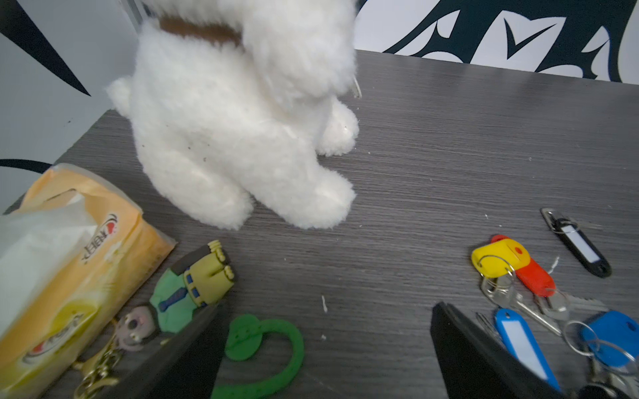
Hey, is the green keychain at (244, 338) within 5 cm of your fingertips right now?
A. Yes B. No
B. No
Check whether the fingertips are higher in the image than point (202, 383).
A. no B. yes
B. yes
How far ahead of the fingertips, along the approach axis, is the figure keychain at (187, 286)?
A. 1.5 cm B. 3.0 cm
B. 3.0 cm
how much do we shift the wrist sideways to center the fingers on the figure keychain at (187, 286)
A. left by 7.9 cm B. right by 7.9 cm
A. left by 7.9 cm
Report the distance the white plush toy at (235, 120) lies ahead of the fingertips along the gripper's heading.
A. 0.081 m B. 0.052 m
B. 0.052 m
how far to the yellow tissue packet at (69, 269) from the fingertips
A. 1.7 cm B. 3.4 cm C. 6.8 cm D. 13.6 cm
D. 13.6 cm
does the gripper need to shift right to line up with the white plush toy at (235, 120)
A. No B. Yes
A. No
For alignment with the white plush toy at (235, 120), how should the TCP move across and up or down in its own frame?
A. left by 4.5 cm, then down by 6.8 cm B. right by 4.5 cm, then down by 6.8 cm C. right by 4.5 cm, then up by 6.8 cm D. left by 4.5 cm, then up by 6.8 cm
D. left by 4.5 cm, then up by 6.8 cm
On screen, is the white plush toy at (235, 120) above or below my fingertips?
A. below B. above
B. above
